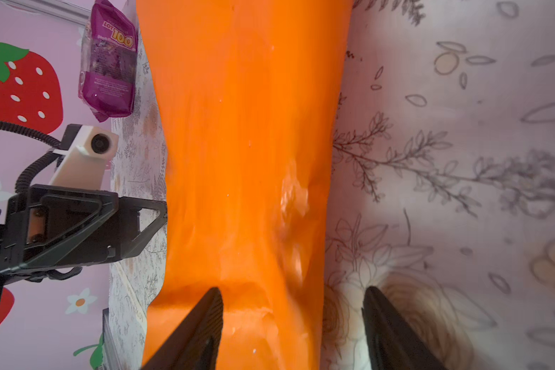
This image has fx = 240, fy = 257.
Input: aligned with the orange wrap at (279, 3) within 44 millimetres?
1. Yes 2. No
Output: 2
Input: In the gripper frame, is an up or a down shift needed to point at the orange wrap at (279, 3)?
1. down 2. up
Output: 2
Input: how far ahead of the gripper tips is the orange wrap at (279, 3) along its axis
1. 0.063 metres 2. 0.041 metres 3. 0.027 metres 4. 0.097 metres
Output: 1
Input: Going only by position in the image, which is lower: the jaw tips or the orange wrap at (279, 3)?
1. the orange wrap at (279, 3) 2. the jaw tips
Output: 2
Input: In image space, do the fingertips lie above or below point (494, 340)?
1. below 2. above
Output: 2
